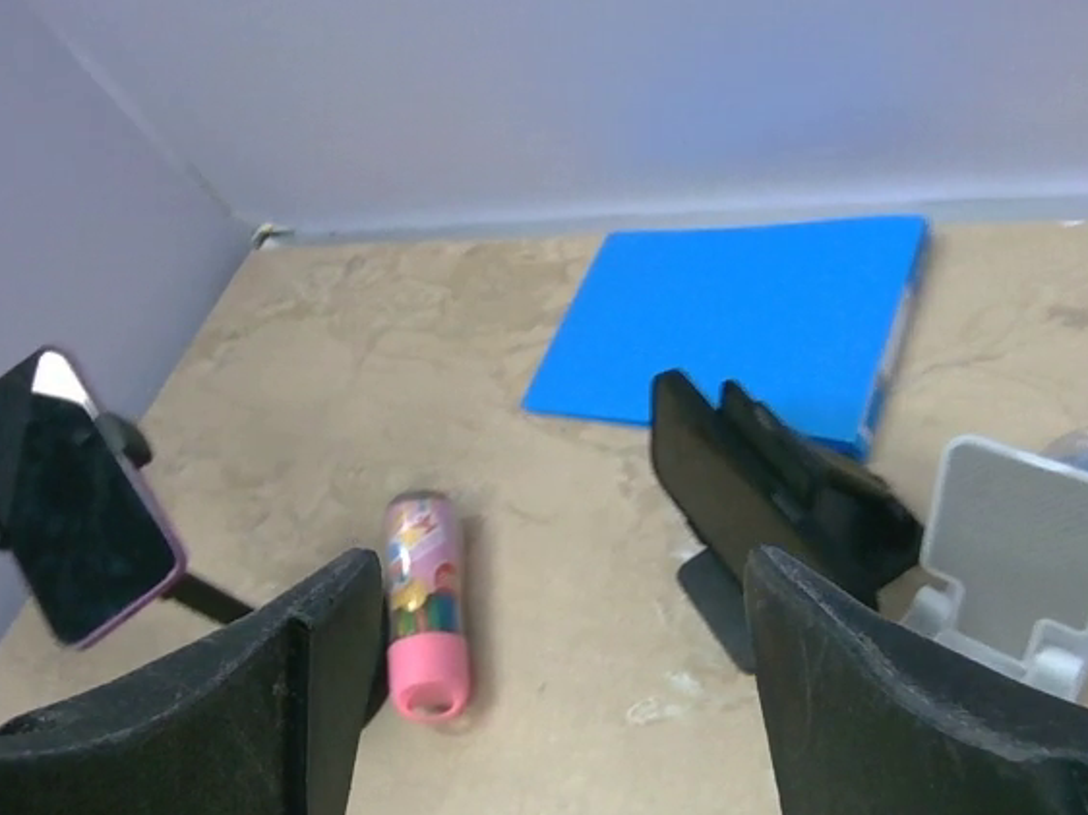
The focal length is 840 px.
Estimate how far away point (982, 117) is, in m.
0.472
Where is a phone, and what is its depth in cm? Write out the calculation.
Position in the image: (91, 543)
Edge pixels: (2, 533), (128, 461)
Size in pixels = √((128 − 2)² + (533 − 461)²) = 145 px
Physical size ≈ 7.0 cm
Distance from the camera = focal length × physical size ÷ size in pixels = 840 × 7.0 ÷ 145 = 40.6 cm
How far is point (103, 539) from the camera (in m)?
0.386
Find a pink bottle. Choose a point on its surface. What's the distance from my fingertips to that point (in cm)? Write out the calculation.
Where the fingertips would meet: at (562, 564), depth ≈ 15.0 cm
Pink bottle: at (426, 653), depth ≈ 44.4 cm
Forward = object depth − fingertip depth = 44.4 − 15.0 = 29.4 cm
Right of the fingertips ≈ -7.5 cm
Down from the fingertips ≈ 7.7 cm
Distance = √(forward² + right² + down²) = √(29.4² + (-7.5)² + 7.7²) = 31.3 cm
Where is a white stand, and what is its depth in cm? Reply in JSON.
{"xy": [1030, 527], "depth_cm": 29.6}
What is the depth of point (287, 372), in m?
0.688
